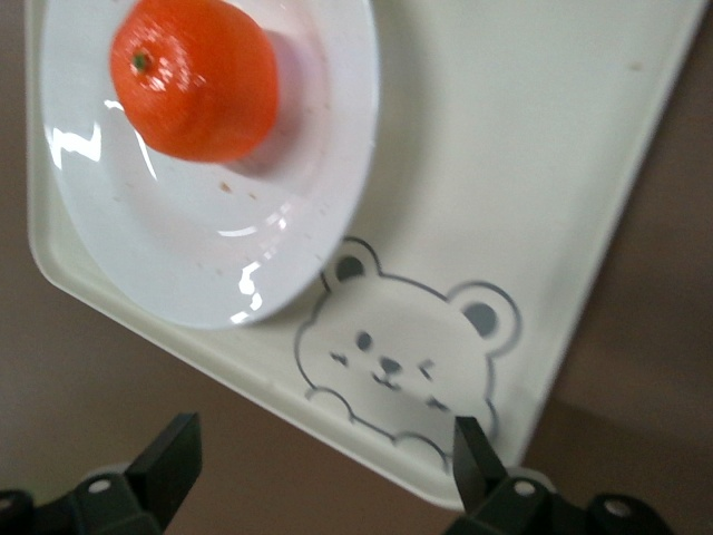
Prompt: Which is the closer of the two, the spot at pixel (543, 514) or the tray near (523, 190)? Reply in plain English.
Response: That's the spot at pixel (543, 514).

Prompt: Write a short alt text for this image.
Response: An orange fruit sits on a white plate on a pale tray with a cartoon bear printed on it.

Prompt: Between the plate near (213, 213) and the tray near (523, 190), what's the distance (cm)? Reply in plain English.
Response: Just about 16 cm.

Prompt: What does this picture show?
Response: It shows a robot gripper's dark fingers near a cream tray that holds a white plate with a shiny orange fruit on it.

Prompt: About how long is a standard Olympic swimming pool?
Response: A standard Olympic swimming pool is 50 metres long.

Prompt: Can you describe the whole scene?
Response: A pale tray lies on a brown surface, with a glossy white plate holding a single orange fruit. A winking cartoon bear is drawn near the tray's corner. Two black gripper fingers reach in from the bottom edge of the view.

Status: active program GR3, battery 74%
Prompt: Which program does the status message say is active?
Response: GR3

